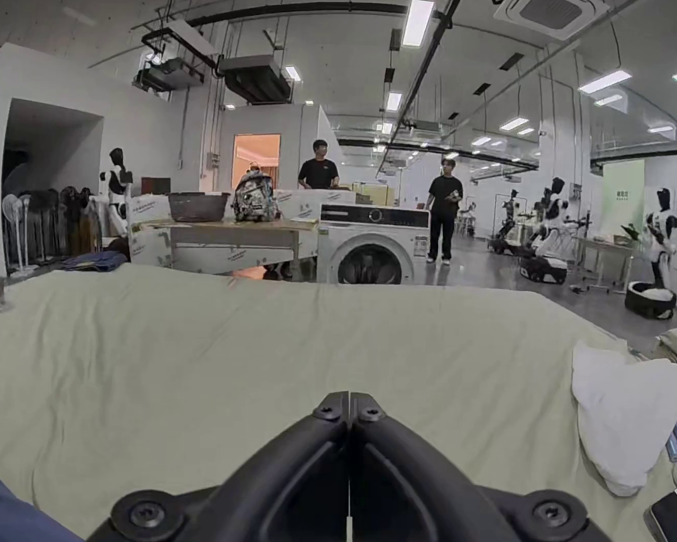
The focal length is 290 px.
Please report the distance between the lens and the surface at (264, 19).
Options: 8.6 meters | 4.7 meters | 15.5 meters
4.7 meters

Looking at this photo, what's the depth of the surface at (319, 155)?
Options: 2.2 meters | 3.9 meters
3.9 meters

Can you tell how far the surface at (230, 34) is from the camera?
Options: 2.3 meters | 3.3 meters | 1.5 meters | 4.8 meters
4.8 meters

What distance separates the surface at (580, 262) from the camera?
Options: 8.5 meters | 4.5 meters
4.5 meters

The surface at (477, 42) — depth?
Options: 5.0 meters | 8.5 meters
5.0 meters

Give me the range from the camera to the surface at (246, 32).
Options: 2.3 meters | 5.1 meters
5.1 meters

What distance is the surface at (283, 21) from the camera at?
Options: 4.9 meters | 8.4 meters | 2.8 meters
4.9 meters

